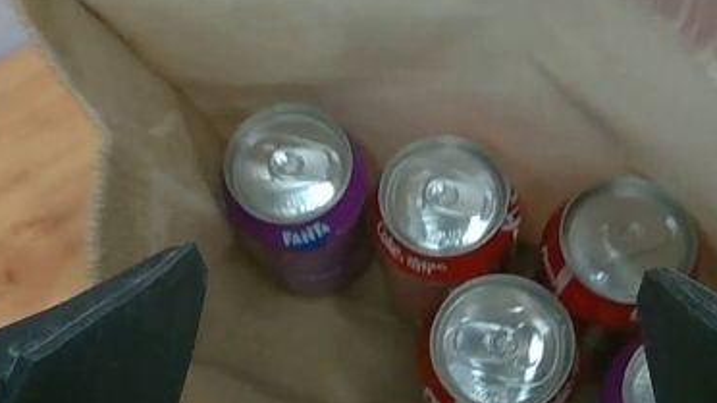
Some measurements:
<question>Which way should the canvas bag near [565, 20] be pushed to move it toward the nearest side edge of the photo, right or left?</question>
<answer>Right.</answer>
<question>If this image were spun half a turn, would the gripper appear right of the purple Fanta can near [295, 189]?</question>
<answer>No.</answer>
